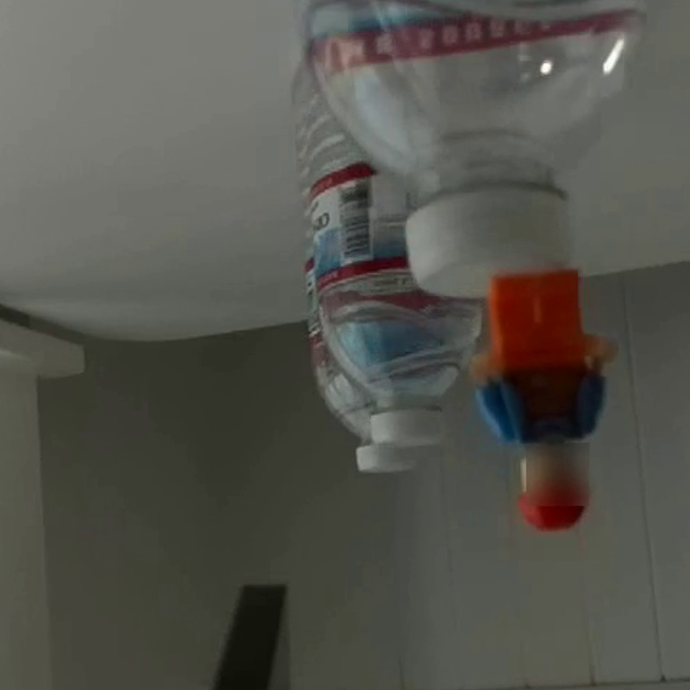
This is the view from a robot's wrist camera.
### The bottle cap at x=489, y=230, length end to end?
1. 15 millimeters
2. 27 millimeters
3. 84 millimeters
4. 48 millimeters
2

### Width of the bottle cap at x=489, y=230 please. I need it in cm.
1.5 centimeters

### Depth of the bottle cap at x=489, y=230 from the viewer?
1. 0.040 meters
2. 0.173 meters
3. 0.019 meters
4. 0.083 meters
2

